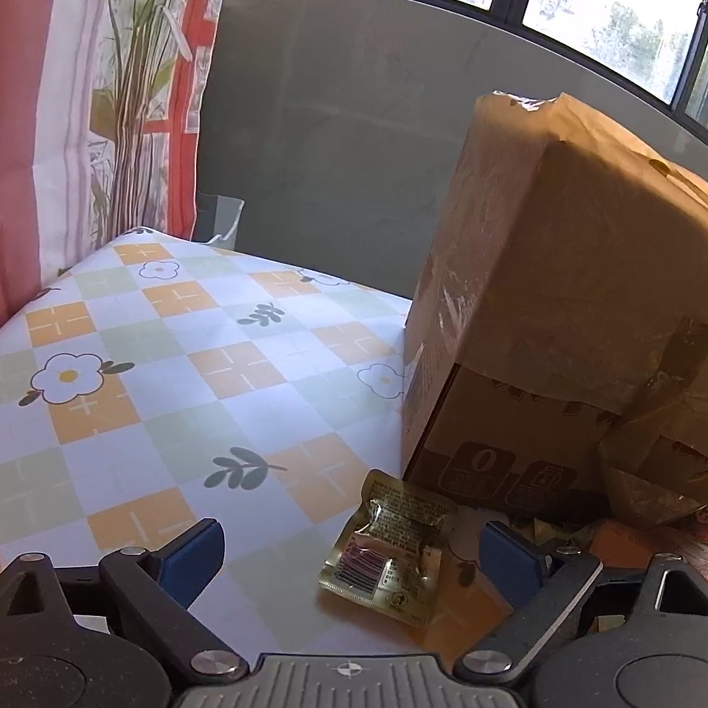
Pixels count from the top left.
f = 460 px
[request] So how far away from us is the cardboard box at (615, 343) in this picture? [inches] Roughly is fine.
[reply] About 8 in
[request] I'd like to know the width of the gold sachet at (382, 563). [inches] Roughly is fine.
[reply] About 2 in
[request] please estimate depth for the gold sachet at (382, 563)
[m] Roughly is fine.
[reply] About 0.23 m
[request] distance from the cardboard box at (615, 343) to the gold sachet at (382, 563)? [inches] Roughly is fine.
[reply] About 6 in
